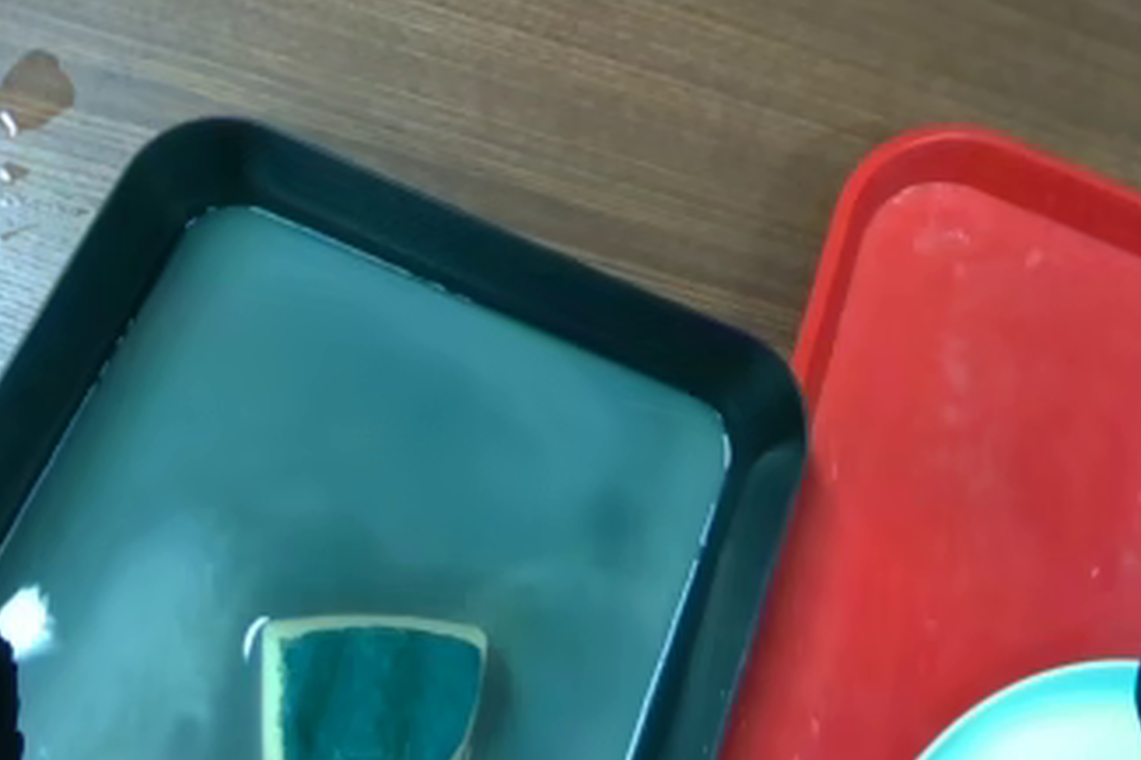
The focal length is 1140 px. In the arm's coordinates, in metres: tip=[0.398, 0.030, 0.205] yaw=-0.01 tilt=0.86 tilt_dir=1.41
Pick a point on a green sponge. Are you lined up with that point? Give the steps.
Green sponge: at (372, 677)
Where the gripper would land if lowered vertically: (433, 689)
Gap right in the image ~ -0.014 m
Gap up in the image ~ 0.002 m
Image right, in the arm's axes = (cos(yaw), sin(yaw)) = (cos(-0.01), sin(-0.01)) = (1.000, -0.010)
Image up, in the arm's axes = (-sin(yaw), cos(yaw)) = (0.010, 1.000)
Move = gap right * image right + gap up * image up = -0.014 * (1.000, -0.010) + 0.002 * (0.010, 1.000) = (-0.014, 0.002) m
New position = tip + move = (0.398, 0.030) + (-0.014, 0.002) = (0.384, 0.032) m
Distance to move = sqrt((-0.014)**2 + 0.002**2) = 0.014 m
Lined up (within 0.02 m)? 0.014 < 0.02, so yes
